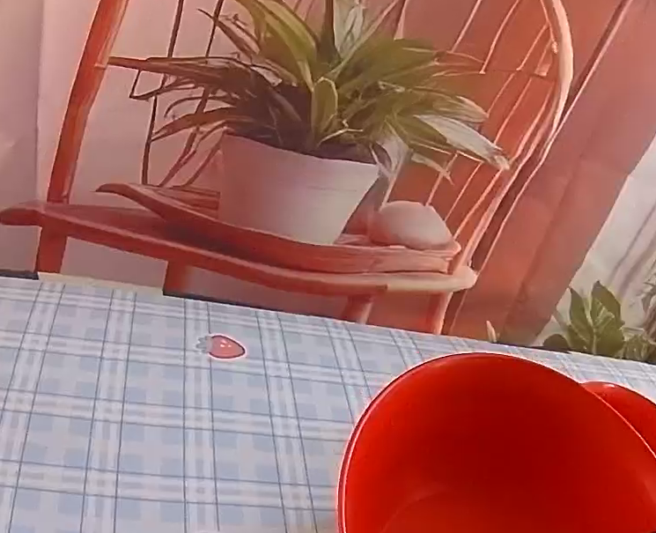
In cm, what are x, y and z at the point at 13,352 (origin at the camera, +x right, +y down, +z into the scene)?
(-18.8, 4.4, 35.9)

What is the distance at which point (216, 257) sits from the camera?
599 mm

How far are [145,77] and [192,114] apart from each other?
0.051 meters

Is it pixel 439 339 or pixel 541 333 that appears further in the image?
pixel 541 333

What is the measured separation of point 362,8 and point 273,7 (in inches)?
2.68

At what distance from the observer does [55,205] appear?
551mm

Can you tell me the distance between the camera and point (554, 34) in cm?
51.9

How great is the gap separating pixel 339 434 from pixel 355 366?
69 millimetres

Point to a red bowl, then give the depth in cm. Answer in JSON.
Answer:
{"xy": [510, 492], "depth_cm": 19.2}

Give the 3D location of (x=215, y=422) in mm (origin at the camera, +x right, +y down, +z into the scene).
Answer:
(-64, 86, 359)

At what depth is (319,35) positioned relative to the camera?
49.8 cm

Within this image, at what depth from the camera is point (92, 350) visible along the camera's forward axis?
1.246 ft

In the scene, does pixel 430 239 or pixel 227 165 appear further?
pixel 430 239

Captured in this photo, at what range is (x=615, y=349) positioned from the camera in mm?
756

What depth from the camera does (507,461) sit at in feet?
0.631

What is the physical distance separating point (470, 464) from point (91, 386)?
0.243 metres

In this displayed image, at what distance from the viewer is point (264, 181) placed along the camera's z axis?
1.846 feet

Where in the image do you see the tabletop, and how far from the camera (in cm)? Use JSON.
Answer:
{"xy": [25, 421], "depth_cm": 31.9}

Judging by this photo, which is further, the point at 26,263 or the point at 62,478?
the point at 26,263
